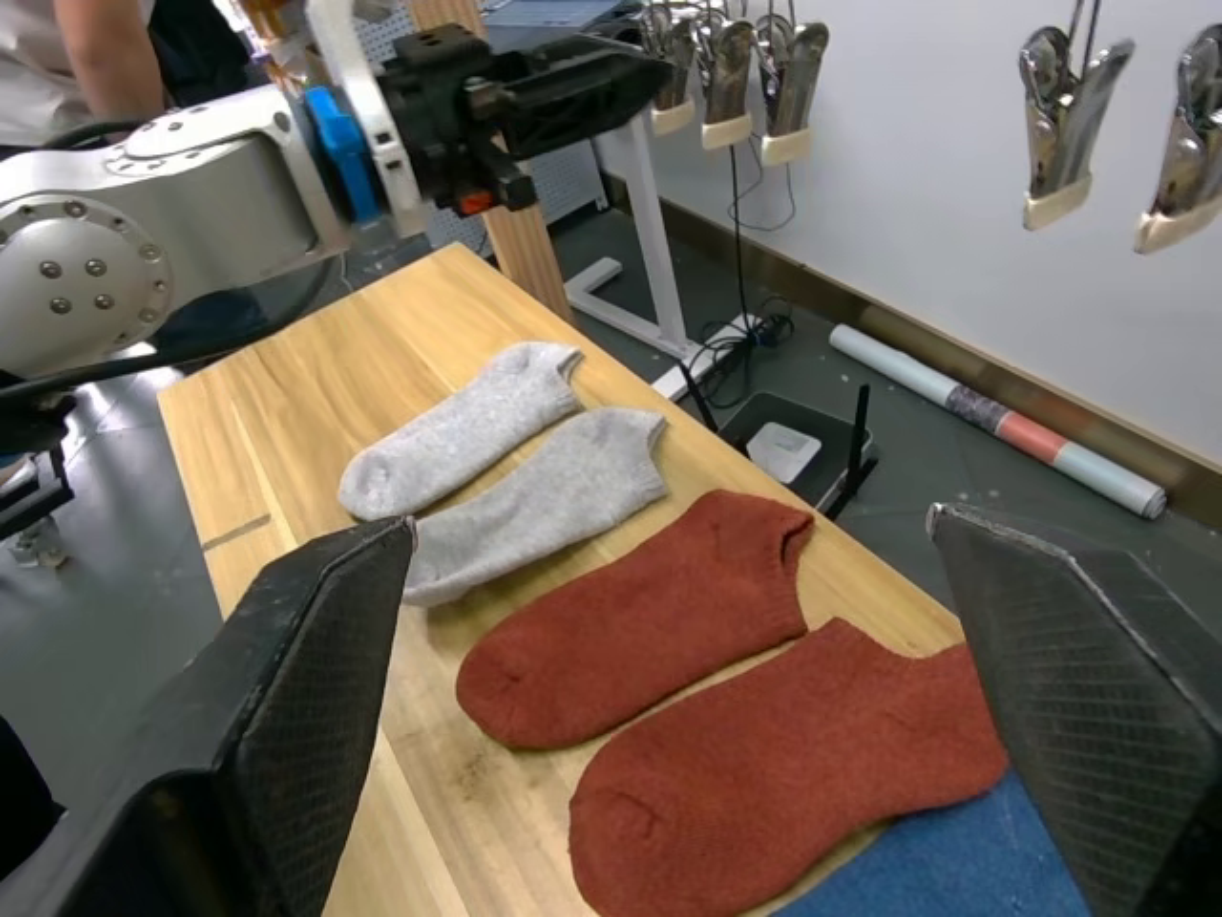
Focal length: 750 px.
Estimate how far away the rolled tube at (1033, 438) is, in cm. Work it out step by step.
Actual size ≈ 59.2 cm
Edges: (831, 331), (1163, 508)
Size in the image = √((1163 − 831)² + (508 − 331)²) = 376 px
Distance = focal length × actual size / size in the image = 750 × 59.2 / 376 = 118.1 cm
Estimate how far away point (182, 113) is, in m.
0.258
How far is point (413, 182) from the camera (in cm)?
27.2
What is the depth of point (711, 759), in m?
0.306
